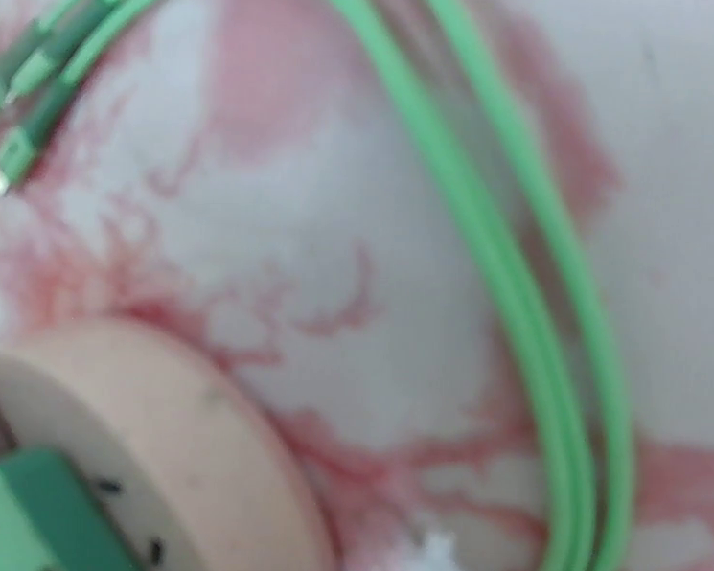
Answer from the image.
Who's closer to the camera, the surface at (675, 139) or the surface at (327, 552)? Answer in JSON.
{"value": "surface at (675, 139)"}
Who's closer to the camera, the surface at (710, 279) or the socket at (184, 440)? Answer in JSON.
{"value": "surface at (710, 279)"}
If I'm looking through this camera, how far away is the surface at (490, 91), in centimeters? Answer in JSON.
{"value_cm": 8.2}
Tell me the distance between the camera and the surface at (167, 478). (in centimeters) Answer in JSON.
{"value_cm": 9.1}
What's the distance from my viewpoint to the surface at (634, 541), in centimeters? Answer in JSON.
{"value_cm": 8.3}
